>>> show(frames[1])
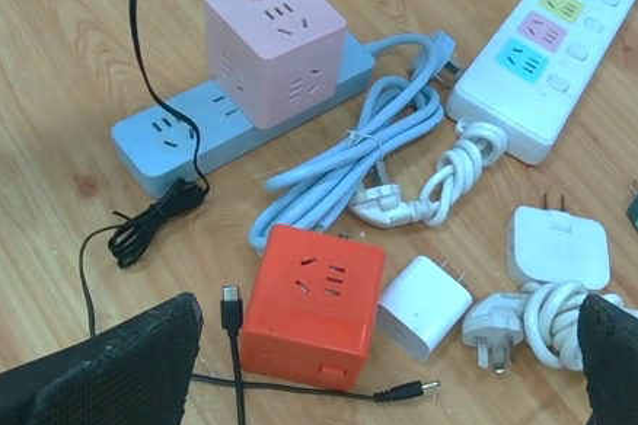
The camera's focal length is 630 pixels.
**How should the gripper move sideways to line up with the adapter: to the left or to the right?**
right

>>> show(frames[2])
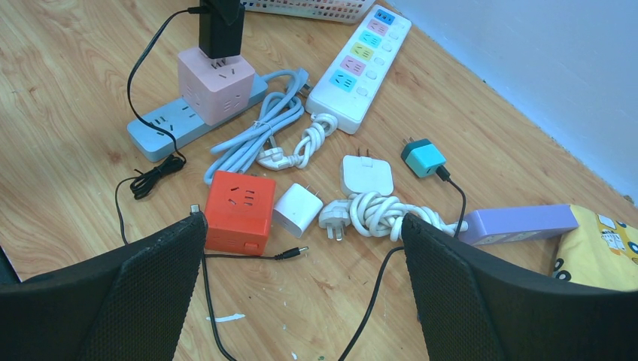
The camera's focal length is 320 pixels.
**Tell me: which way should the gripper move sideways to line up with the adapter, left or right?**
left

